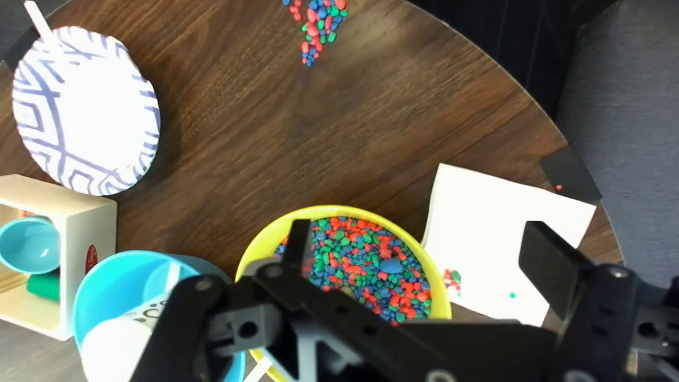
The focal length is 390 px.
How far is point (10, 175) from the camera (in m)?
0.427
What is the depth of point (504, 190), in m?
0.319
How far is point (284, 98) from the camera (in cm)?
34.8
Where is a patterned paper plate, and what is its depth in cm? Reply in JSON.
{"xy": [83, 96], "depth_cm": 38.5}
